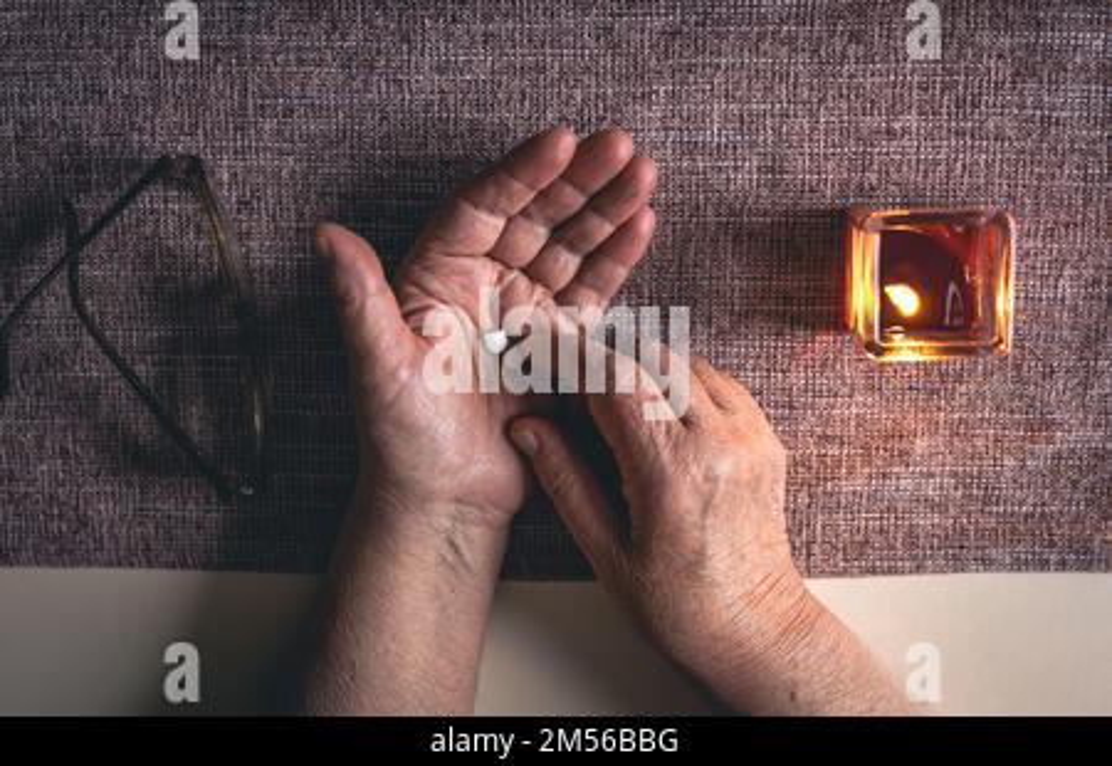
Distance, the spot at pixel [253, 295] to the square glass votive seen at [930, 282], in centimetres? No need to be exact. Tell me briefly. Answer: The distance is about 32 centimeters.
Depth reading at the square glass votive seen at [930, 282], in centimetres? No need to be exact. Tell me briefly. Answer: Depth: 72 centimeters.
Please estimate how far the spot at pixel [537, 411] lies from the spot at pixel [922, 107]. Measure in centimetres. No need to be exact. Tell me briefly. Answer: Estimated: 23 centimeters.
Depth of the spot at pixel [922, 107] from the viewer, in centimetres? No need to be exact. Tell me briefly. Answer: It's 74 centimeters away.
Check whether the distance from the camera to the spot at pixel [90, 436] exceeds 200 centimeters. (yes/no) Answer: No.
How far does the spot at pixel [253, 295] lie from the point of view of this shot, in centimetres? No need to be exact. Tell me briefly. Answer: Around 76 centimeters.
